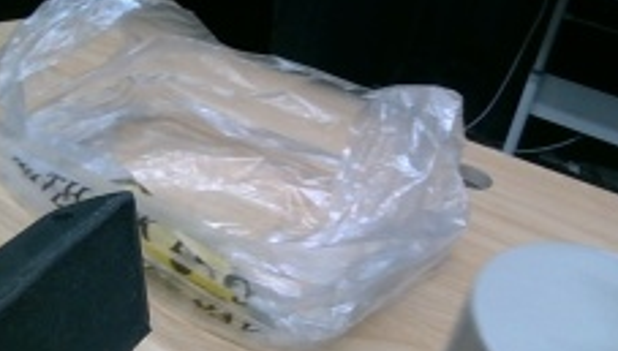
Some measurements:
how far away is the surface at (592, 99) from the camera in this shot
about 185.6cm

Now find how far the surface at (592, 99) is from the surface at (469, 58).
about 49.1cm

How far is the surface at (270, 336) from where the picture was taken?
about 32.2cm

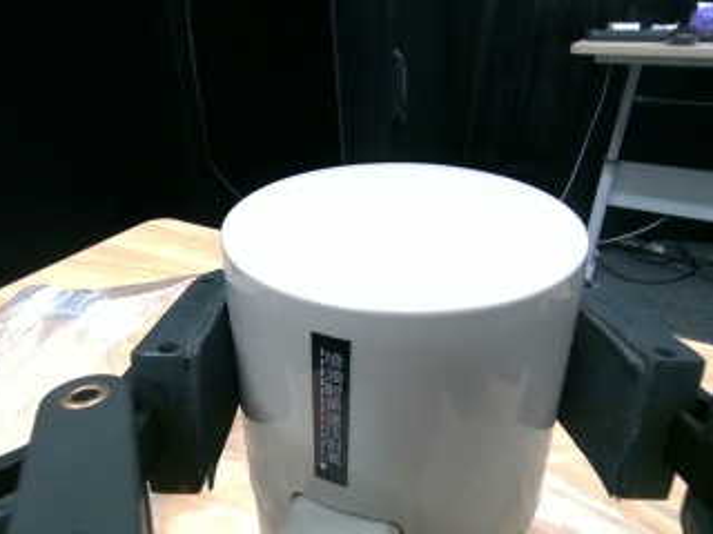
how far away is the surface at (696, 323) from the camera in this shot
about 147.6cm

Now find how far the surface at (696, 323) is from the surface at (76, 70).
about 182.0cm

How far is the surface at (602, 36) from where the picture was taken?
about 126.5cm

